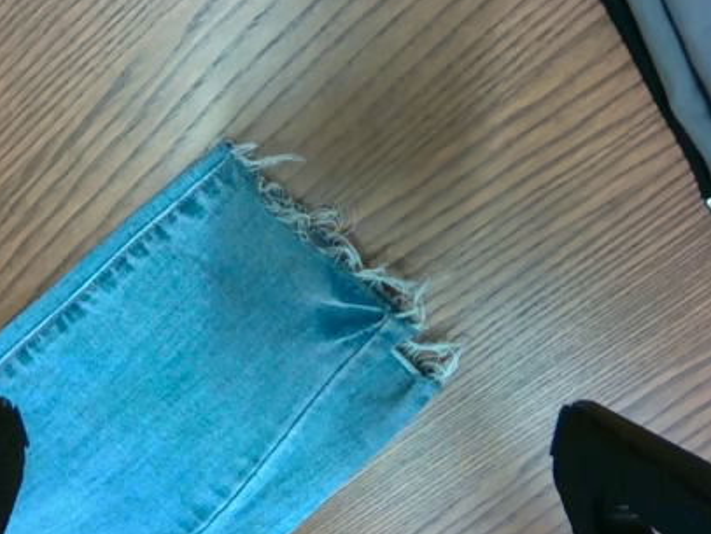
If this image is rotated 90 degrees clockwise, would the denim near column 209, row 379 end up below or above the gripper?

above

If the denim near column 209, row 379 were slid sideways to the nearer side edge of the photo, which edge would it reach, left or right?

left

If pixel rows were numbered from the bottom of the photo upward, which of the frayed hem near column 321, row 226 or the denim near column 209, row 379 would sit on a higher-numbered row?

the frayed hem

